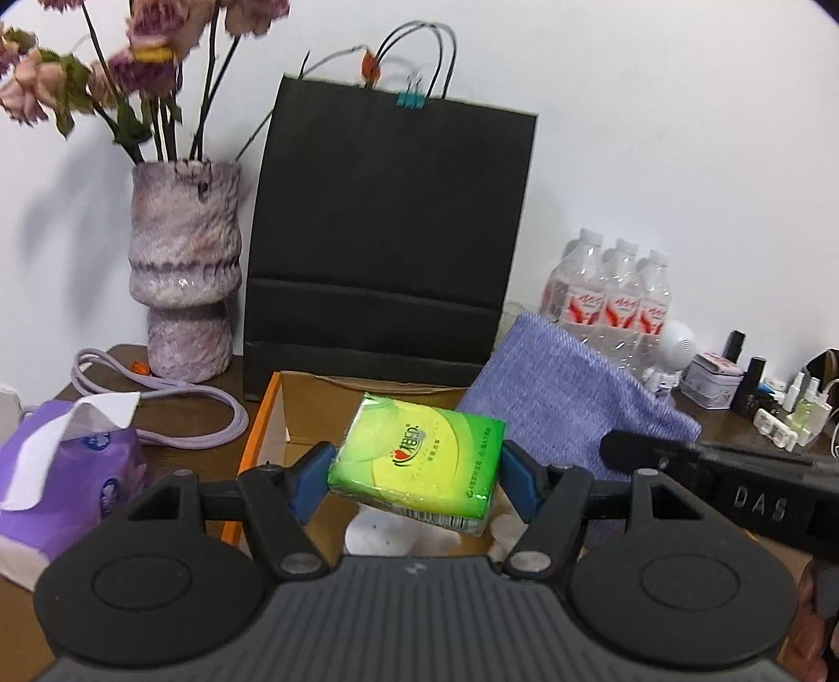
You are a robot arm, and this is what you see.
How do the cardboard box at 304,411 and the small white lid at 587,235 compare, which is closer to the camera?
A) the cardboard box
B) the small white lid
A)
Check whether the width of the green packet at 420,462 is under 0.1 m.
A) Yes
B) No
A)
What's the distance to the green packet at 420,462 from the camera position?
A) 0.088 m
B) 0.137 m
B)
